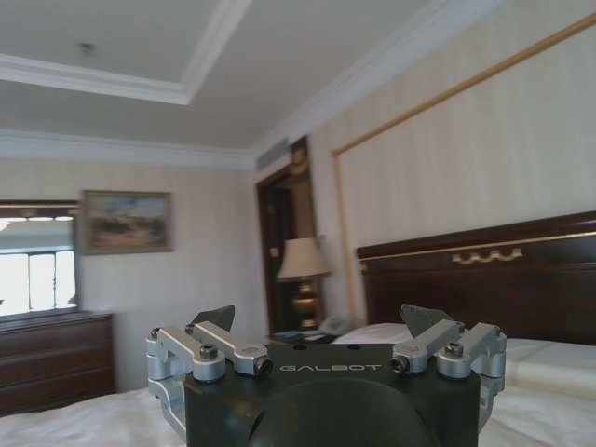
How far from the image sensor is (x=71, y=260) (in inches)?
127.16

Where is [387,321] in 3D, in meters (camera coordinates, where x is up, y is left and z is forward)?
(-0.627, -0.591, 2.455)

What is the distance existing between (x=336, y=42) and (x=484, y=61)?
959 millimetres

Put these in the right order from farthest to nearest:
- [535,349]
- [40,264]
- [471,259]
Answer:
1. [40,264]
2. [471,259]
3. [535,349]

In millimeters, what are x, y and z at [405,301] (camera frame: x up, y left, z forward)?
(-459, -666, 2304)

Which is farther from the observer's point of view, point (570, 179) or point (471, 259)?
point (471, 259)

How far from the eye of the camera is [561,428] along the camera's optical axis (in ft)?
3.033

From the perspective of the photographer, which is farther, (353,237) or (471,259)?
(353,237)

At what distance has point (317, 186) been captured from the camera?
3.214 m

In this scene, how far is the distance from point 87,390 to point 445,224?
9.364 feet

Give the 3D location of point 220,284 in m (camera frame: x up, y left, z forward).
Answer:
(-0.601, 0.846, 3.918)

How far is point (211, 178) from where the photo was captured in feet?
13.251

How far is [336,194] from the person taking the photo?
9.735ft

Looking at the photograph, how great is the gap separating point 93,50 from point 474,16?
7.653ft

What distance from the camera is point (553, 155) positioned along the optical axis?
5.322 ft

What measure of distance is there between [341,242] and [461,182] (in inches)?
44.91

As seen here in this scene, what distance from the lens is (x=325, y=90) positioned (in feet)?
9.837

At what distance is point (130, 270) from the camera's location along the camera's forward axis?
3.491 meters

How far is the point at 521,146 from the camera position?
5.696 ft

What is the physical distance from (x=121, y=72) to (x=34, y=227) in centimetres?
155.7

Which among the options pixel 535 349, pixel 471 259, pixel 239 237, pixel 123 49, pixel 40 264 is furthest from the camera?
pixel 239 237

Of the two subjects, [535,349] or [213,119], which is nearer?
[535,349]

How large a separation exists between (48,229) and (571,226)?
371.3cm
